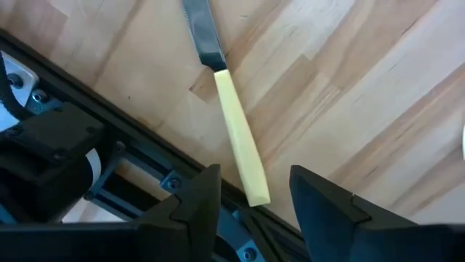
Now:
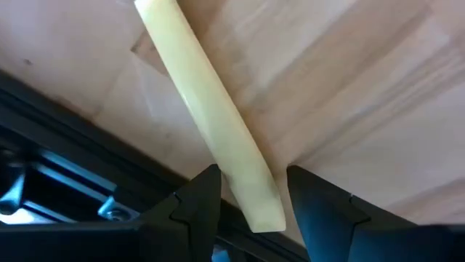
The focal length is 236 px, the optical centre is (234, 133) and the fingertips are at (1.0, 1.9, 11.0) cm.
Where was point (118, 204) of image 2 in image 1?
[176, 174]
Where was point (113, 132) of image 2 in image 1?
[166, 136]
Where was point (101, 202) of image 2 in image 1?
[162, 177]
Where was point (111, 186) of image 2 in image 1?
[168, 165]
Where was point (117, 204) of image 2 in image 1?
[176, 175]
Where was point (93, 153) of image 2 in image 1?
[156, 146]
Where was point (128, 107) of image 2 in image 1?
[179, 120]
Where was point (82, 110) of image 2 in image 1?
[151, 124]
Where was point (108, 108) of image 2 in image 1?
[167, 122]
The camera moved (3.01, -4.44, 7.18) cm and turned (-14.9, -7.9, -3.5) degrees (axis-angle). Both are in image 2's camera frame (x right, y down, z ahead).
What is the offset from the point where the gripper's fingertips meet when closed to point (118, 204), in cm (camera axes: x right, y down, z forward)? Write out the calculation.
Match in image 1: (176, 174)
Lens distortion: small
Corrected for the turn = (176, 174) rotated by (14.9, 7.9, 3.5) degrees = (210, 109)
Shift in y = 109 - 204 = -95 px
Pixels from centre = 109 - 133 = -24 px
Depth = (focal length * move down - pixels from centre * move ahead) / shift = (236 * (-4.44) - (-24) * 7.18) / (-95) = (-1047.84 - (-172.32)) / (-95) = -875.52 / (-95) = 9.2 cm
Right of the camera = (x - centre x) * depth / focal length = (118 - 234) * 9.2 / 236 = -4.5 cm
Down from the camera = (y - centre y) * depth / focal length = (204 - 133) * 9.2 / 236 = 2.8 cm
Offset = (right, down, depth) - fingertips = (-4.5, 2.8, 9.2) - (1.0, 1.9, 11.0) = (-5.5, 0.9, -1.8) cm
Between the fingers? no
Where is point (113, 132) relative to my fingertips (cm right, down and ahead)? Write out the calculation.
Match in image 1: (166, 136)
Lens distortion: small
Corrected for the turn = (166, 136) rotated by (14.9, 7.9, 3.5) degrees = (200, 71)
Shift in x = 200 - 113 = 87 px
Pixels from centre = 200 - 234 = -34 px
Depth = (focal length * move right - pixels from centre * move ahead) / shift = (236 * 3.01 - (-34) * 7.18) / 87 = (710.36 - (-244.12)) / 87 = 954.48 / 87 = 11.0 cm
Right of the camera = (x - centre x) * depth / focal length = (113 - 234) * 11.0 / 236 = -5.6 cm
Down from the camera = (y - centre y) * depth / focal length = (132 - 133) * 11.0 / 236 = 0.0 cm
Offset = (right, down, depth) - fingertips = (-5.6, 0.0, 11.0) - (1.0, 1.9, 11.0) = (-6.6, -1.9, 0.0) cm
Between the fingers? no
